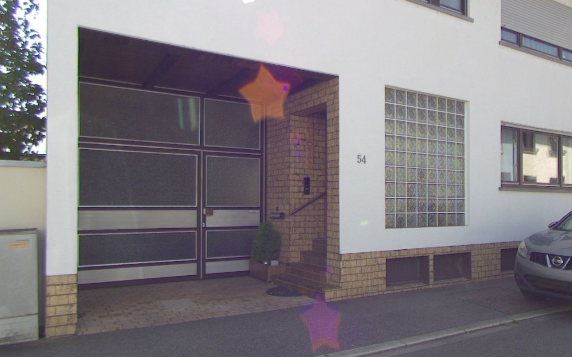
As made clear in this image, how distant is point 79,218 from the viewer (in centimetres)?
726

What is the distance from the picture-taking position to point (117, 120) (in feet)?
25.2

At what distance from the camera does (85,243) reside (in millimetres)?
7371

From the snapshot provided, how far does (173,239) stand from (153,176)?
115cm

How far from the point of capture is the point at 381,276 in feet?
23.7

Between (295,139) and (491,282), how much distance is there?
14.2 feet

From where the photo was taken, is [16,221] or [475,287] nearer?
[16,221]

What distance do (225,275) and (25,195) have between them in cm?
403

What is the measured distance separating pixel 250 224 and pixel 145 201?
200 centimetres

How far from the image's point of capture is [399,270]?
25.0 feet

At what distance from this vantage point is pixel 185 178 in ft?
26.8

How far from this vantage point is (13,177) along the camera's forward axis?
512cm

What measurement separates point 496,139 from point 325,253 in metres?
4.38

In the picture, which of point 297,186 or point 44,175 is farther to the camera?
point 297,186

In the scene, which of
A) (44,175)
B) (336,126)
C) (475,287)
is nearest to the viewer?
(44,175)

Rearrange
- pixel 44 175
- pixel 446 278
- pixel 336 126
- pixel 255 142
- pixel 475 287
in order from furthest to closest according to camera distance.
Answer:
1. pixel 255 142
2. pixel 446 278
3. pixel 475 287
4. pixel 336 126
5. pixel 44 175

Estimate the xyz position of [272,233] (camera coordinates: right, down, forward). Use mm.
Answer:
(-234, 985, 8344)

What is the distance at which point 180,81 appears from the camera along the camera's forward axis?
7.98m

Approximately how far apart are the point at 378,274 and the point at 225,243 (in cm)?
298

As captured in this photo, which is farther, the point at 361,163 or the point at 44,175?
the point at 361,163

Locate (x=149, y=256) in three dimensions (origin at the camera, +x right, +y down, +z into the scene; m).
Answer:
(-2.78, 1.54, 9.31)

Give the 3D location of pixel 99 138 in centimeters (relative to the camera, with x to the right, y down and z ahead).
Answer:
(-304, -62, 756)

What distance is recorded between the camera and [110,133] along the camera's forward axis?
765 cm
